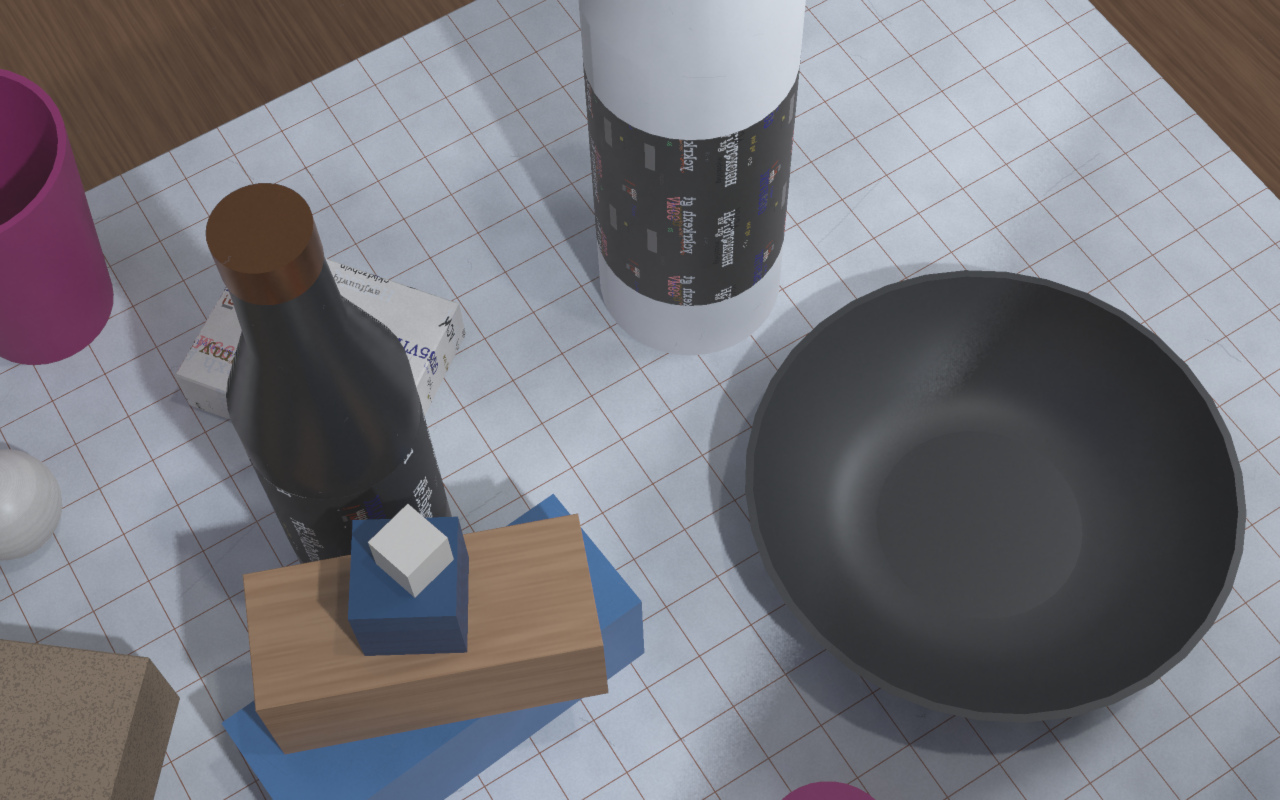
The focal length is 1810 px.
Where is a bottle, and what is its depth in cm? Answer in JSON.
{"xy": [316, 381], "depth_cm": 54.8}
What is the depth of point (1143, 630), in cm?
66.4
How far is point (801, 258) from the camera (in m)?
0.767
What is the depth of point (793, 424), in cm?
70.1
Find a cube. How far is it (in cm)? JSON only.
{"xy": [411, 550], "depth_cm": 54.3}
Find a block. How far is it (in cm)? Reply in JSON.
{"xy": [384, 695], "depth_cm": 58.3}
